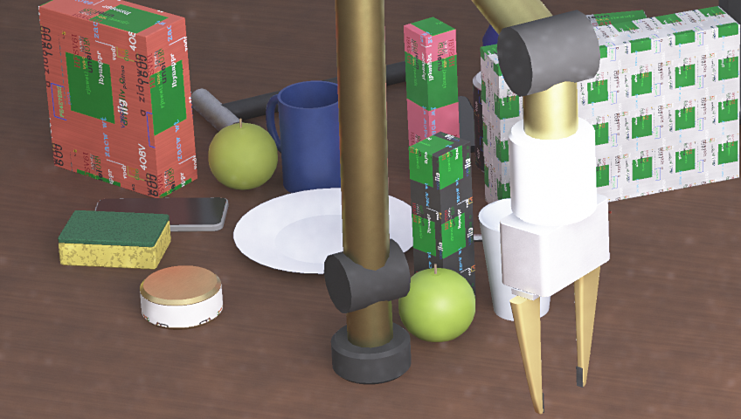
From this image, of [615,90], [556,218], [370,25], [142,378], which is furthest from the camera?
[615,90]

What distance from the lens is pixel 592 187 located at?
2.67 m

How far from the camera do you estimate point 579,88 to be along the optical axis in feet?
11.09

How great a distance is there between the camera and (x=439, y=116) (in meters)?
3.45

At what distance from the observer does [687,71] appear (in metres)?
3.42

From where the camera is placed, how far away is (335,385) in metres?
3.12

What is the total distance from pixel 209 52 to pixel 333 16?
7.20 inches

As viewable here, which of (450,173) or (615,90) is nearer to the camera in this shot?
(450,173)

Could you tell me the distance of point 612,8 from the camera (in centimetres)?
394.7

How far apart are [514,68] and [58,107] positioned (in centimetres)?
105.0

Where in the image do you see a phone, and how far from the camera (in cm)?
[176,210], 346.6 cm

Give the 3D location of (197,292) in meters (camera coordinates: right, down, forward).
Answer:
(-0.179, 0.086, 3.231)

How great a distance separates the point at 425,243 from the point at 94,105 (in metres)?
0.50

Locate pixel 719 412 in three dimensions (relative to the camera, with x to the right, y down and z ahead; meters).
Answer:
(0.338, 0.197, 3.032)

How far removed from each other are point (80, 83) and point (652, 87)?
64.3cm

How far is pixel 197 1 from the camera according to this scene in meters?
4.03

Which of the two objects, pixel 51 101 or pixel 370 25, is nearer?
pixel 370 25

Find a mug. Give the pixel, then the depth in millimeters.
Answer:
(307, 134), 3466 millimeters

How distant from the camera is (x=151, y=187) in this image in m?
3.51
